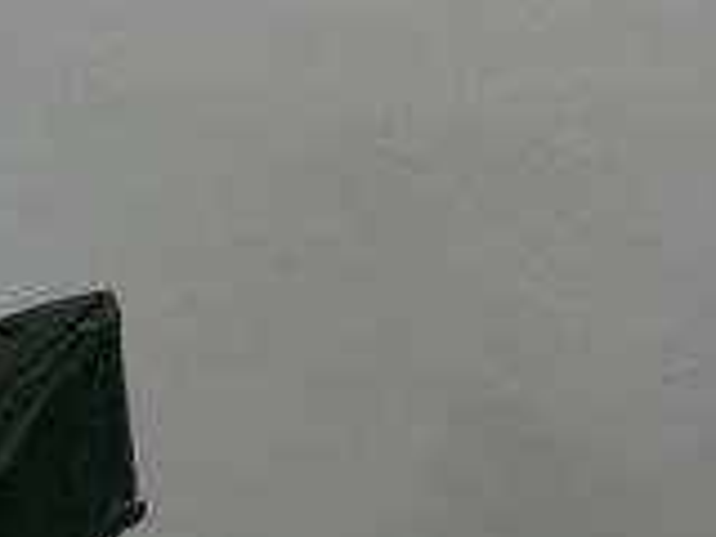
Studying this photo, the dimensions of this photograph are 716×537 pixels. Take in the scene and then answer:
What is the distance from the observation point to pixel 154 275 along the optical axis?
178 millimetres

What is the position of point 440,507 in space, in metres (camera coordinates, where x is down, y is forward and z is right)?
(0.037, 0.151, 0.013)

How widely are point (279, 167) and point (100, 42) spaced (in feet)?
0.170

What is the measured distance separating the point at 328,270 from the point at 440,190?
0.027 m

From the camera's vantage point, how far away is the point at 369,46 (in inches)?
8.10

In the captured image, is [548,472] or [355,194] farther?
[355,194]

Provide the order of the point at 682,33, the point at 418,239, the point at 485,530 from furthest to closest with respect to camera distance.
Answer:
the point at 682,33 → the point at 418,239 → the point at 485,530

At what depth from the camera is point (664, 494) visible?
0.150 metres

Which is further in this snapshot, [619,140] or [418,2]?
[418,2]

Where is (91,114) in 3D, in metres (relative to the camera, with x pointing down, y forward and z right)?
(-0.031, 0.199, -0.052)

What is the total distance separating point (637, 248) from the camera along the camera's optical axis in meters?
0.175

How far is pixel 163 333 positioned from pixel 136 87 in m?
0.058

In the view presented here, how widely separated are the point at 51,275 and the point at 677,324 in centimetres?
11.1

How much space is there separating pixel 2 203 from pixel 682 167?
12.9cm

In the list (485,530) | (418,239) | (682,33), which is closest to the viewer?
(485,530)

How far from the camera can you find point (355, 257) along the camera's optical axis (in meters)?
0.177

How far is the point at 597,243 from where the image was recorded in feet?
0.578

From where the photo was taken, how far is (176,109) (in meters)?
0.199

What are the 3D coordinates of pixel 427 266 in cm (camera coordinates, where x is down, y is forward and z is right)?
(0.0, 17.6, 1.3)

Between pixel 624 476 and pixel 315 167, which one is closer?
pixel 624 476

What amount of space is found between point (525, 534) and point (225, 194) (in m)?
0.084

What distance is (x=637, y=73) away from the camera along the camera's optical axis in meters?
0.199

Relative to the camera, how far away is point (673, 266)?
0.568ft
